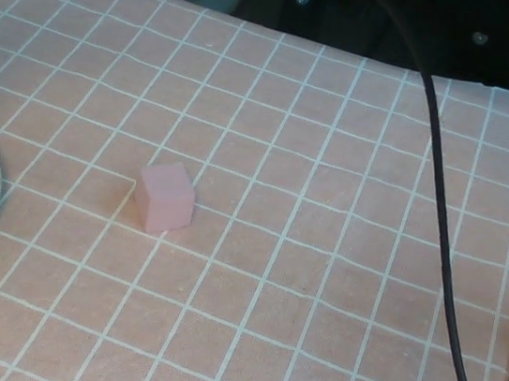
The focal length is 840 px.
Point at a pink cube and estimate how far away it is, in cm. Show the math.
Position in the image: (164, 195)
Endpoints: (158, 165), (172, 228)
Apparent size = √((172 - 158)² + (228 - 165)²) = 65 px
True size ≈ 5.1 cm
Distance from the camera = focal length · true size / apparent size = 840 · 5.1 / 65 = 65.9 cm
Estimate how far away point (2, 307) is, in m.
0.581
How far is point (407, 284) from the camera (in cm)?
64.4
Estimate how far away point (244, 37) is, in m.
0.857
